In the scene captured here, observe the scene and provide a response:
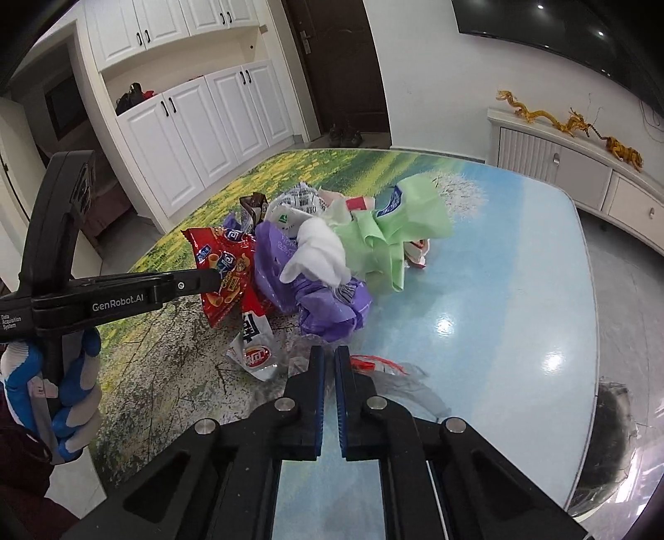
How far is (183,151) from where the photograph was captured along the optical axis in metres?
1.352

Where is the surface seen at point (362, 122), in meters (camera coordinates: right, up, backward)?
(0.307, 1.472, -1.886)

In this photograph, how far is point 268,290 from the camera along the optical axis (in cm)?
16.3

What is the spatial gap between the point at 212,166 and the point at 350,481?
6.541 feet

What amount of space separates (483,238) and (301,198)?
0.579ft

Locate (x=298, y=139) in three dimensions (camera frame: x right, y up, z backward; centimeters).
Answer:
(-28.0, 144.5, -215.3)

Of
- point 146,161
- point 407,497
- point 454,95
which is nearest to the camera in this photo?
point 407,497

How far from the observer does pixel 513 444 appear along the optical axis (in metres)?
0.097

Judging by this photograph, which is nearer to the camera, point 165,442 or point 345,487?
point 345,487

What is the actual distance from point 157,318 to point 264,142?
7.023 ft

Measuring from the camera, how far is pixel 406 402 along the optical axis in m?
0.135

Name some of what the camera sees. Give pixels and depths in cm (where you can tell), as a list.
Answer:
- dark door (340, 67)
- table (518, 266): 17.5 cm

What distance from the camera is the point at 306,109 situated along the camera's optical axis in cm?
192.2

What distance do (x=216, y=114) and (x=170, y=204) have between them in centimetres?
75.2

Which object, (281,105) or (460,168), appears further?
(281,105)

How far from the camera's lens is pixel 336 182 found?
33.8 centimetres

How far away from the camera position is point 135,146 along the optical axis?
41.56 inches

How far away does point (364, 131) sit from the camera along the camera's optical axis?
1.949 metres
